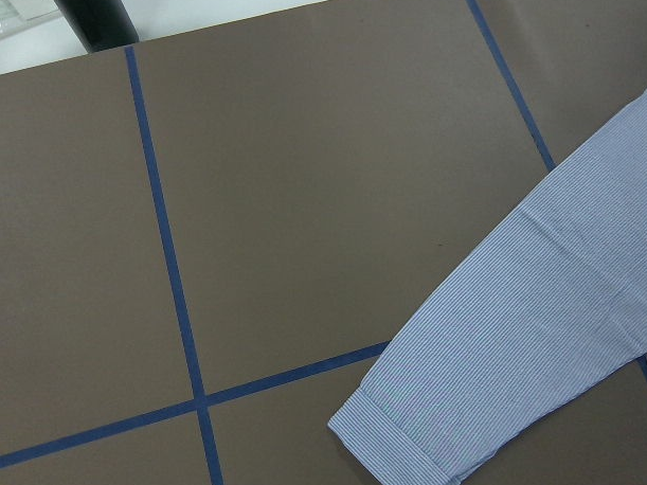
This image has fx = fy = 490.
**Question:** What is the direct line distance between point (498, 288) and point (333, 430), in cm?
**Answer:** ~20.5cm

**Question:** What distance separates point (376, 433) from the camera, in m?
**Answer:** ~0.433m

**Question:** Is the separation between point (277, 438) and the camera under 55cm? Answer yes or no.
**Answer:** Yes

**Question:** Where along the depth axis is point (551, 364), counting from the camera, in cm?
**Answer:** ~45.4cm

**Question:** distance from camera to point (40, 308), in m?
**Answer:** ~0.464m

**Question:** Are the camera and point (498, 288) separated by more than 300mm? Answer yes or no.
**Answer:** Yes

